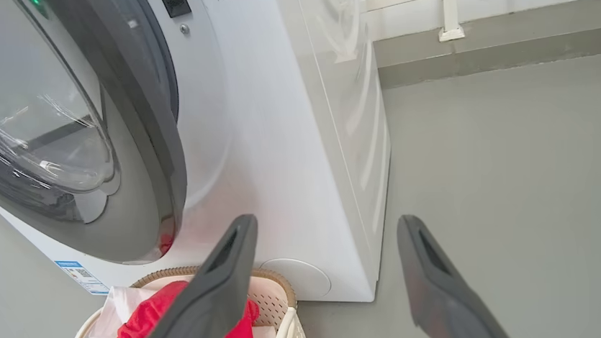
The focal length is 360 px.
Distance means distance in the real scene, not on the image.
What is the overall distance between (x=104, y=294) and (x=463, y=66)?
1.129 m

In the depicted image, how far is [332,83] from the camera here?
1.358 feet

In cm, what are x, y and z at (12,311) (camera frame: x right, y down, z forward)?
(-70.5, 34.8, 83.9)

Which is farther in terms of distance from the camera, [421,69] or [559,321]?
[421,69]

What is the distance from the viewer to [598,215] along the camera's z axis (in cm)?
55.8

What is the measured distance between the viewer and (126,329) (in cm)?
42.5

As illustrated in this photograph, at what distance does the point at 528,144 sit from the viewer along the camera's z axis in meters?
0.748

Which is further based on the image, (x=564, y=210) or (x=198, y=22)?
(x=564, y=210)

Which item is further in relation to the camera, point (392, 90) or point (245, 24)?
point (392, 90)

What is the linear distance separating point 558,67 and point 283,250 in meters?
0.967

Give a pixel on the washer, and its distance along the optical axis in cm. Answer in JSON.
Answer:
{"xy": [301, 147], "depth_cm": 37.7}

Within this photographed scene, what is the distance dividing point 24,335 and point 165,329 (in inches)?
38.04

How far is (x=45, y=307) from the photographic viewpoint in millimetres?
814

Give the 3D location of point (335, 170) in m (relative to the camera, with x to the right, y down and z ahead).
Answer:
(0.039, 0.002, 0.404)

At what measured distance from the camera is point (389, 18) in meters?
1.274

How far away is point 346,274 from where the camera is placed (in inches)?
19.58

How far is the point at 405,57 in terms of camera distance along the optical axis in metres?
1.150

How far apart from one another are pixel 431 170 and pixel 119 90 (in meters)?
0.676
